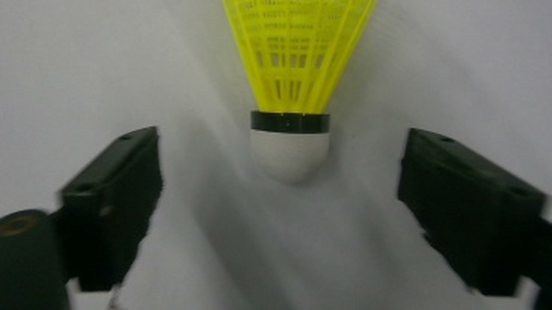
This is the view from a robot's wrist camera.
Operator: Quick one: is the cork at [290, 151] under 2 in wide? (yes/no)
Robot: Yes.
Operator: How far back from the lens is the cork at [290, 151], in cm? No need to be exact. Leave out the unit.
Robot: 10
